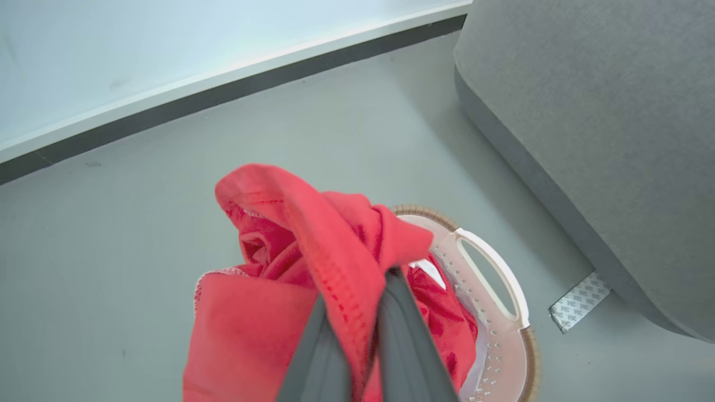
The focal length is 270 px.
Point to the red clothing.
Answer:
(290, 223)

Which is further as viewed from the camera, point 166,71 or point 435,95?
point 435,95

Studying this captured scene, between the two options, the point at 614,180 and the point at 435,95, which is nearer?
the point at 614,180

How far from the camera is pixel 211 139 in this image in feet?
1.695

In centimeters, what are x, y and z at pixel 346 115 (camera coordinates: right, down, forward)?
(-2.3, -19.9, 55.6)

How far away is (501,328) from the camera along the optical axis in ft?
0.927

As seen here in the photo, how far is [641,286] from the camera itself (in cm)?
33.2

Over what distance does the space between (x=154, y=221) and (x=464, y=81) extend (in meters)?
0.574

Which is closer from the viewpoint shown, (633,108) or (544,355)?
(633,108)

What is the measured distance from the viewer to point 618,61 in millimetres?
263

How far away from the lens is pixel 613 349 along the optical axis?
40.0 cm

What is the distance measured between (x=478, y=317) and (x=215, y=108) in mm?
591

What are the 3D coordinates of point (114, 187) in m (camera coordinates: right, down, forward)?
(-0.431, -0.044, 0.466)

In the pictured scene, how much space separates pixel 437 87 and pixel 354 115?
0.201 metres

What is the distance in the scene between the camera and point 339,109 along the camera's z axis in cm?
56.1

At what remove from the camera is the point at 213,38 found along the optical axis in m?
0.447

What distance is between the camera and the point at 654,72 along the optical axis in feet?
0.796

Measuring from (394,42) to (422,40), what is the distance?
0.279ft
